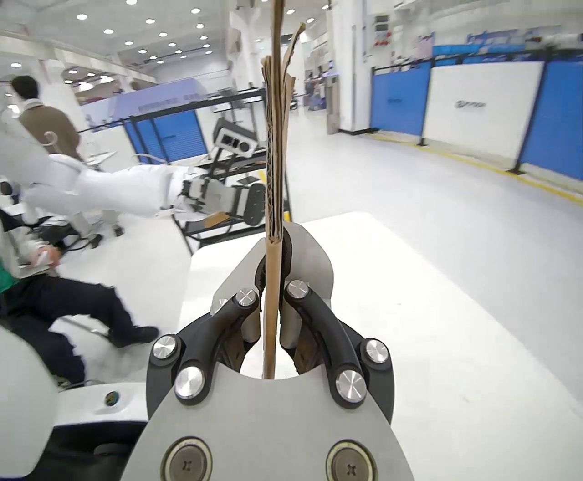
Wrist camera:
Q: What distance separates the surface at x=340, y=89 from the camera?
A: Around 386.1 cm.
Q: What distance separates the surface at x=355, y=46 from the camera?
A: Around 320.7 cm.
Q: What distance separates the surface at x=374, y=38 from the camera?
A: Around 318.8 cm.
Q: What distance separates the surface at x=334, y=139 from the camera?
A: Around 399.0 cm.
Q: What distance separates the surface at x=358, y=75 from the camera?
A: Around 347.0 cm.
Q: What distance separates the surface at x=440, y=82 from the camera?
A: Around 265.1 cm.
